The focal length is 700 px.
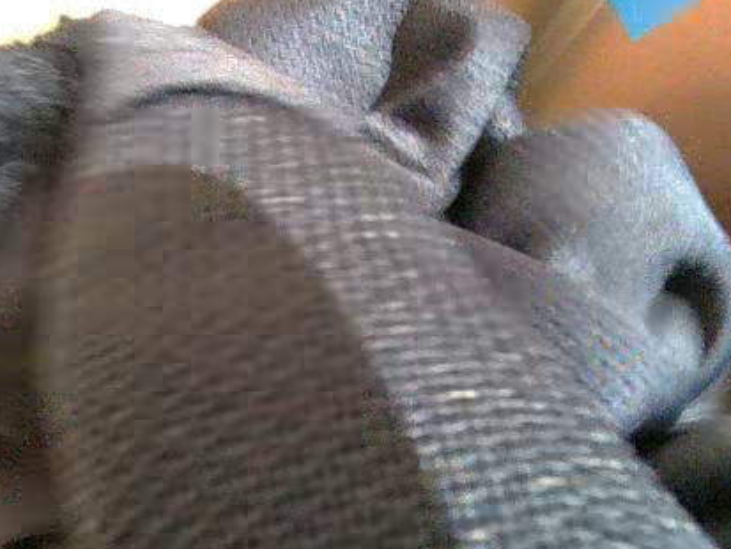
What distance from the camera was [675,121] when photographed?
0.252 m

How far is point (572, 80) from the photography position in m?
0.271

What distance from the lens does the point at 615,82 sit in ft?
0.860

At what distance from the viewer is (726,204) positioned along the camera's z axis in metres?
0.246

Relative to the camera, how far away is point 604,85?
0.868ft
